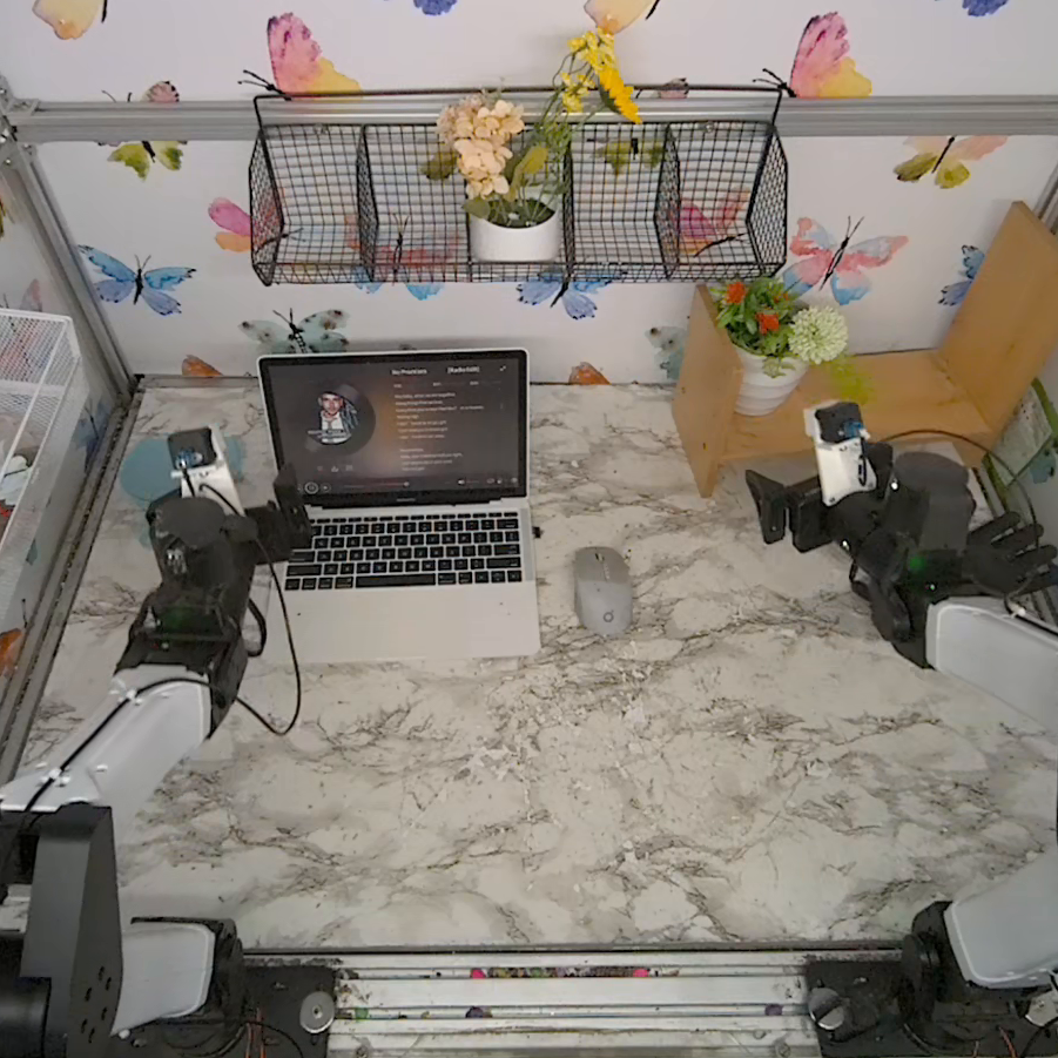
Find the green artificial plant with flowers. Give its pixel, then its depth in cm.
(760, 318), 97.4 cm
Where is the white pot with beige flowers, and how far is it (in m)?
(511, 203), 0.907 m
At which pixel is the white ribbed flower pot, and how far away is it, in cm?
(760, 388), 105.0 cm
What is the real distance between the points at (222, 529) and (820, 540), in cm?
54.9
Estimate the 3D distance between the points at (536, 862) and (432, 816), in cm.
10.8
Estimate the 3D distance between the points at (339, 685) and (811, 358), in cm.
62.8
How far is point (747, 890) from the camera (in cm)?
82.2
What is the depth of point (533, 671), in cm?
96.1
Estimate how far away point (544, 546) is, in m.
1.06
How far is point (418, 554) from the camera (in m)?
1.05
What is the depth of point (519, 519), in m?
1.08
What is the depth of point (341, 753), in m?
0.90
